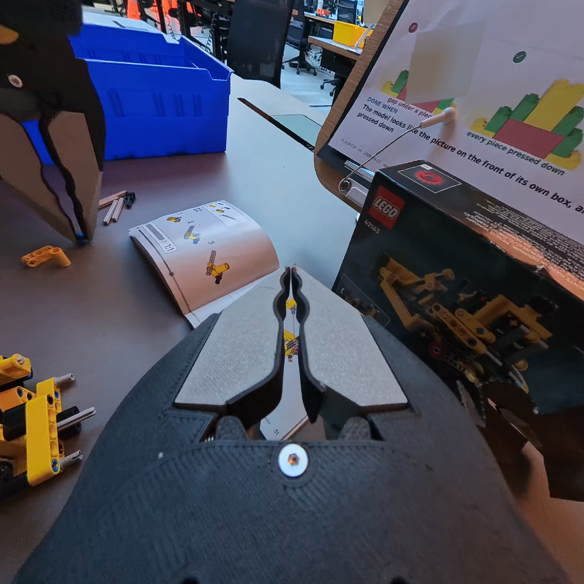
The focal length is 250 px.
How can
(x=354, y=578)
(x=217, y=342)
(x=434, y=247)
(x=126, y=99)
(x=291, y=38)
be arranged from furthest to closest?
(x=291, y=38) > (x=126, y=99) > (x=434, y=247) > (x=217, y=342) > (x=354, y=578)

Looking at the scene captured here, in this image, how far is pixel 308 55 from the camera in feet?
15.012

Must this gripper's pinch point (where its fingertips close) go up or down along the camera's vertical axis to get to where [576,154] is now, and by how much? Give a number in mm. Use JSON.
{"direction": "up", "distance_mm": 73}

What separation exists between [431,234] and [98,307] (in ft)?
0.777

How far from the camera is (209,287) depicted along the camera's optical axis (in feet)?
0.674

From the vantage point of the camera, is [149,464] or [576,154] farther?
[576,154]

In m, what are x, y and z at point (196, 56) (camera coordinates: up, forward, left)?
(0.375, 0.390, 0.152)

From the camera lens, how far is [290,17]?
106.6 cm

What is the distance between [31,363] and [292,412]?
17.3 centimetres

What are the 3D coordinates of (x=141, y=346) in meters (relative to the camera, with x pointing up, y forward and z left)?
(-0.040, 0.177, 0.109)

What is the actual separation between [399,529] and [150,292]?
220 mm

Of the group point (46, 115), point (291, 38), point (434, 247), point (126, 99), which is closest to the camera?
point (434, 247)

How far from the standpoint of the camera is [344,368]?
0.074 m

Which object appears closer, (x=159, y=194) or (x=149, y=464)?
(x=149, y=464)

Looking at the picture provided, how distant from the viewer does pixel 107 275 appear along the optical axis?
0.211m

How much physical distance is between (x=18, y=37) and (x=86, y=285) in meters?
0.157

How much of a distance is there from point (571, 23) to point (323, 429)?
0.299m

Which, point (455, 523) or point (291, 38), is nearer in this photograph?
point (455, 523)

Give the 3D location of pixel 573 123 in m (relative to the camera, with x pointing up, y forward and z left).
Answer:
(0.106, 0.154, -0.178)

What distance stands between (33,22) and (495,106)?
26.8 centimetres

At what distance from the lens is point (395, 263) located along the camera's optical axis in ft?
0.516

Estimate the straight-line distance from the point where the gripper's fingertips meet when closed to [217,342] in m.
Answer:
0.080

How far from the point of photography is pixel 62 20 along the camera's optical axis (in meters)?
0.108

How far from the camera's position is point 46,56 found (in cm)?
15.8

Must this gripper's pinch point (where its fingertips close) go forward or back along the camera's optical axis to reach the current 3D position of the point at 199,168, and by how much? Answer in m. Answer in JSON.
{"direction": "forward", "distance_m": 0.196}

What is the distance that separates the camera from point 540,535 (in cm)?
14.4

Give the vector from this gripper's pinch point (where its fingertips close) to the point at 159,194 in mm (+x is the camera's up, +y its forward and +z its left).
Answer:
(104, 144, 160)
